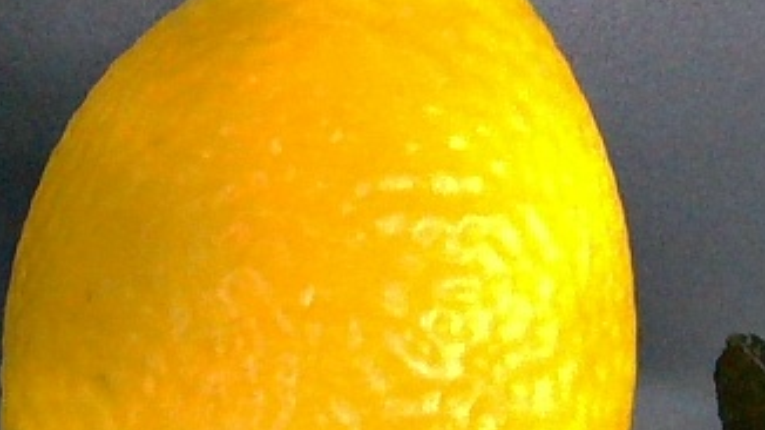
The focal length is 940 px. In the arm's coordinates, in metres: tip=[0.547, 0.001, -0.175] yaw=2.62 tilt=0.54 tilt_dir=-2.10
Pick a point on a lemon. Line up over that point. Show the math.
Lemon: at (327, 316)
Going straight down, the gripper lands at: (327, 370)
Error right in the image ≈ -0.004 m
Error up in the image ≈ 0.011 m
Image right, in the arm's axes = (cos(yaw), sin(yaw)) = (cos(2.62), sin(2.62)) = (-0.867, 0.498)
Image up, in the arm's axes = (-sin(yaw), cos(yaw)) = (-0.498, -0.867)
Move = error right * image right + error up * image up = -0.004 * (-0.867, 0.498) + 0.011 * (-0.498, -0.867) = (-0.002, -0.012) m
New position = tip + move = (0.547, 0.001) + (-0.002, -0.012) = (0.545, -0.011) m
Length of the move = sqrt((-0.002)^2 + (-0.012)^2) = 0.012 m
Lined up before moving (within 0.02 m)? 0.012 < 0.02, so yes
